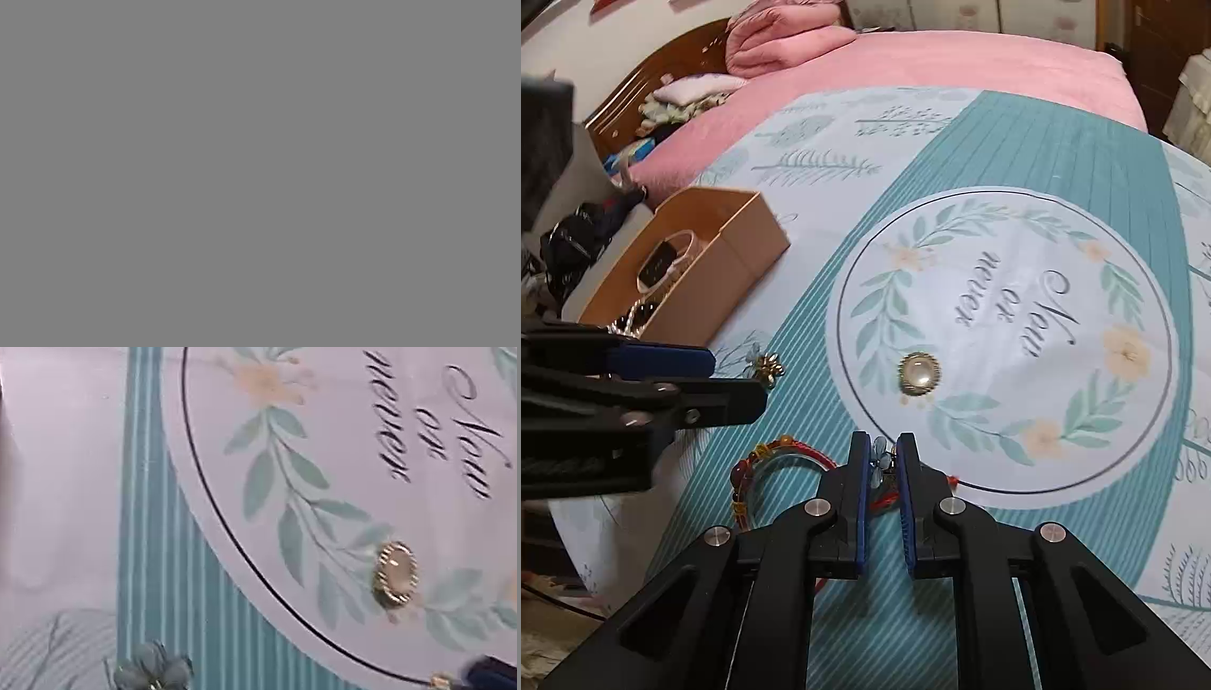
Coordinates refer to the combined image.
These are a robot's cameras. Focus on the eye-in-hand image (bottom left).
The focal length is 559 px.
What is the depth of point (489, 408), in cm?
20.2
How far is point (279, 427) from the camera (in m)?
0.175
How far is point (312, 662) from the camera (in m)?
0.161
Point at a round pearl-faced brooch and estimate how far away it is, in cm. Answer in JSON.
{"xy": [395, 573], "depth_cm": 16.9}
